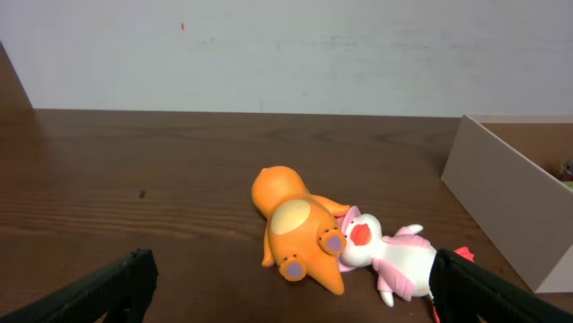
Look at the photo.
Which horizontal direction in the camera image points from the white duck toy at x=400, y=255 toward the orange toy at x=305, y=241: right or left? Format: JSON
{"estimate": "left"}
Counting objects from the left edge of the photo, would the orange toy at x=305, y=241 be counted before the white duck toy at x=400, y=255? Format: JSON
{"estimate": "yes"}
